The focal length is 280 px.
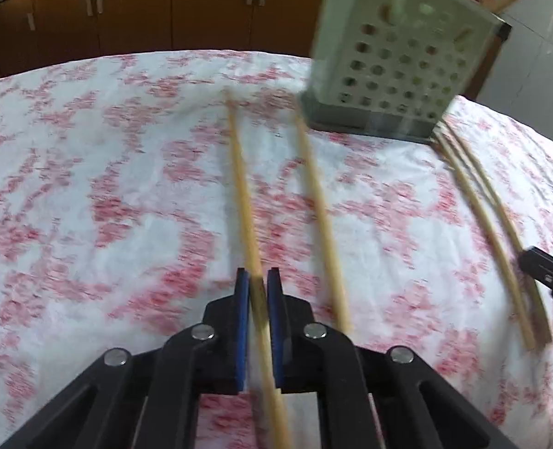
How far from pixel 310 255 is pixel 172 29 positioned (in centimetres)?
128.2

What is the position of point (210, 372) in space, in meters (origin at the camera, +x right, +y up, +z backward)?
(-0.017, -0.040, -0.067)

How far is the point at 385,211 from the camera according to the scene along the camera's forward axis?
0.165 m

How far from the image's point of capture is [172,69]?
22.6cm

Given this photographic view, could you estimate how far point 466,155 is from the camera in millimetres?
231

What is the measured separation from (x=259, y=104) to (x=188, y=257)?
13.8 cm

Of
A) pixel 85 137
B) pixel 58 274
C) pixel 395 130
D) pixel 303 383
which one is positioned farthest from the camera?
pixel 395 130

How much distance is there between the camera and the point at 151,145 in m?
0.164

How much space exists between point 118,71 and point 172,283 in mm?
228

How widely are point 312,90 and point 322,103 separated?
0.80 inches

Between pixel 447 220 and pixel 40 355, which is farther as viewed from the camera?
pixel 447 220

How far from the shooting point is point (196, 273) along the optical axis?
4.87 inches

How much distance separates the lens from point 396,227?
159 millimetres

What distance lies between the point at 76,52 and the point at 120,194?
1.413 metres

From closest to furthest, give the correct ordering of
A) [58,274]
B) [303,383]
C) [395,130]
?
[303,383], [58,274], [395,130]

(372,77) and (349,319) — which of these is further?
(372,77)

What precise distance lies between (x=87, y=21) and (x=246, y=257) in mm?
1406

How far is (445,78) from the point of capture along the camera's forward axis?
166mm

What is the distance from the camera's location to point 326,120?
0.651 feet

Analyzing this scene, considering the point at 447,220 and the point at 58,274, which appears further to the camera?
the point at 447,220

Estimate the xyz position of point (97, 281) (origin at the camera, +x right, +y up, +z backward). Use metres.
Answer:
(-0.083, -0.028, -0.110)

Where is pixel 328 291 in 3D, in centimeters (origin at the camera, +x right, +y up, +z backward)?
(2.5, -3.2, -13.0)

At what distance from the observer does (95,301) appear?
105 millimetres
